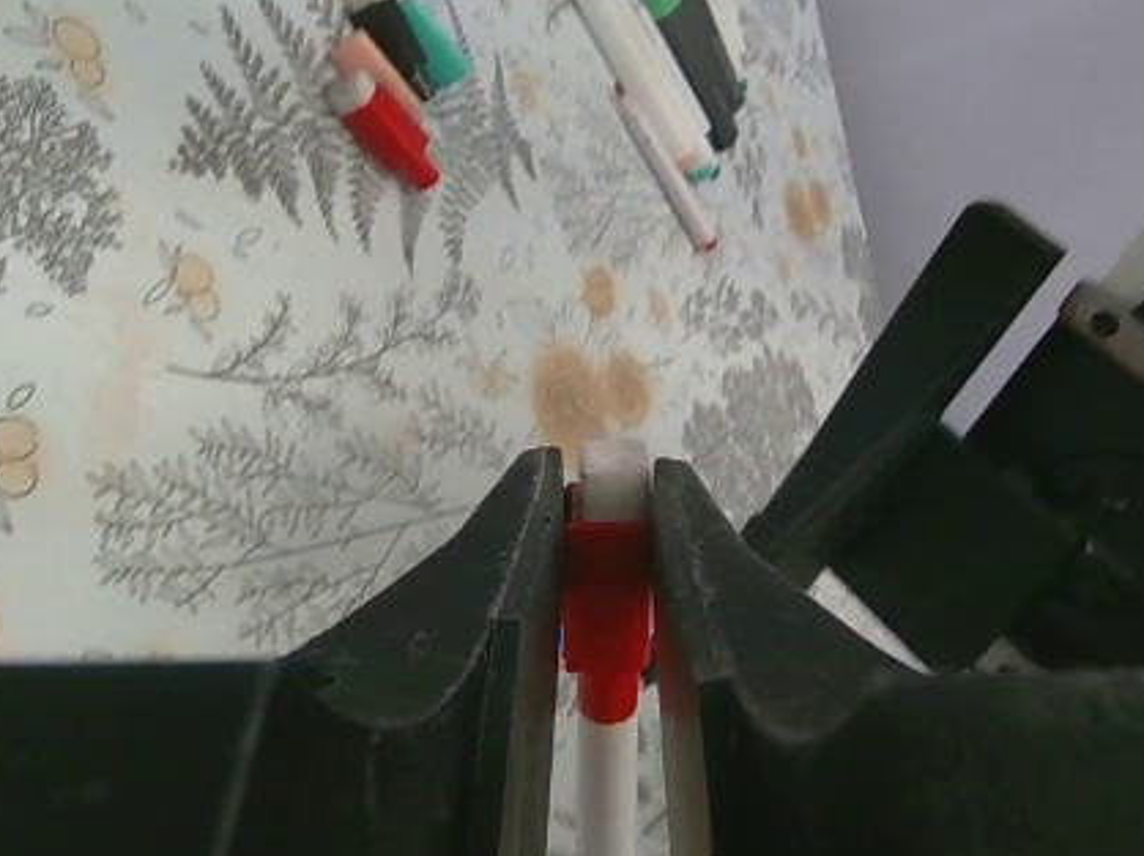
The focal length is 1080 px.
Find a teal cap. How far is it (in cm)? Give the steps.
Location: (447, 64)
Endpoints: (405, 15), (458, 81)
Span in pixels = √((458 - 405)² + (81 - 15)²) = 85 px
Physical span ≈ 2.6 cm
Distance from the camera = focal length × physical span / span in pixels = 1080 × 2.6 / 85 = 33.0 cm
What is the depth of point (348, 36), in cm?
32.1
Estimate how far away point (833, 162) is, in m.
0.685
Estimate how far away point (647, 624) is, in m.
0.143
